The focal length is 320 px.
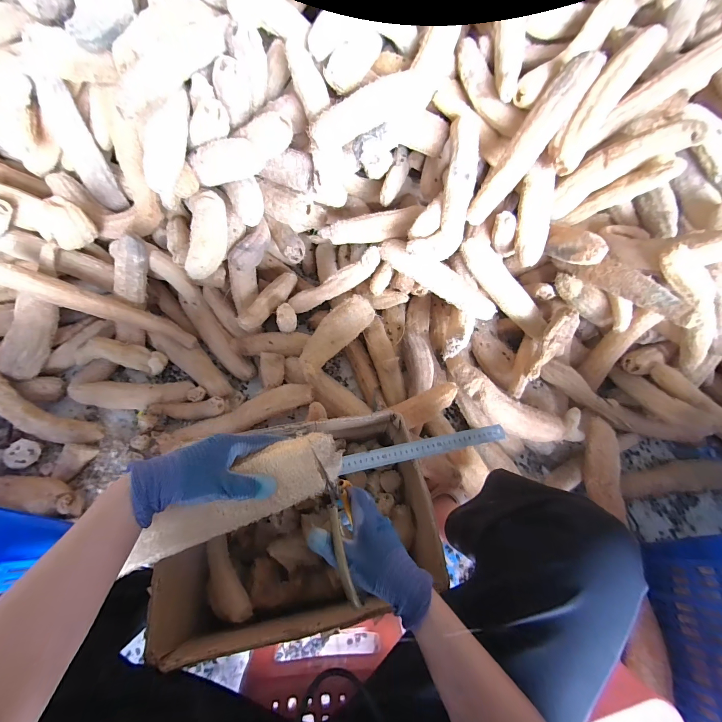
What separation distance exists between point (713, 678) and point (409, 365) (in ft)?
2.579

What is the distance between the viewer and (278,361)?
2.891 feet

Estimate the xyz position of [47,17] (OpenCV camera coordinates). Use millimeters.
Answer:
(-790, -865, 801)

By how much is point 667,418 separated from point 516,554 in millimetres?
728

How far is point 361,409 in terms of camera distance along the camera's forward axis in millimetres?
842

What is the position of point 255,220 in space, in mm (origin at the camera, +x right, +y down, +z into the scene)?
(-239, -319, 720)

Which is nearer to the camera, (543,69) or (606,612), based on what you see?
(606,612)

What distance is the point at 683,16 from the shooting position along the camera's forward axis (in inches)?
31.27

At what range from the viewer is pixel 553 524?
365 millimetres

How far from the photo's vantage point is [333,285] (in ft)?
2.967

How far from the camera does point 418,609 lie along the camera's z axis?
1.015 feet

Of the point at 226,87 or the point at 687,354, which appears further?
the point at 687,354

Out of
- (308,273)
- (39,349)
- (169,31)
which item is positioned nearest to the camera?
(169,31)

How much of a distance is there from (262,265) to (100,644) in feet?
3.092

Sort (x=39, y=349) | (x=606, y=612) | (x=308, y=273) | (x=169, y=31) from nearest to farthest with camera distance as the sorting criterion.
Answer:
(x=606, y=612)
(x=169, y=31)
(x=39, y=349)
(x=308, y=273)

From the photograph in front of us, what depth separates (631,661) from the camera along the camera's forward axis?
2.025 feet

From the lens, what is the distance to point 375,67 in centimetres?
80.8

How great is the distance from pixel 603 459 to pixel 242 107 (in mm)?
1199

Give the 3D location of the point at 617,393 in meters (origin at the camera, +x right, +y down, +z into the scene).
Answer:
(0.749, 0.093, 0.927)

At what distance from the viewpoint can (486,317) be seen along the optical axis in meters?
0.836

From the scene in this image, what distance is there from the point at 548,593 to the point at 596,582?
50 mm

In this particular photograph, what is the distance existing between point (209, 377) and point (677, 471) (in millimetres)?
1261

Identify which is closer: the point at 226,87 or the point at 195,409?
the point at 226,87
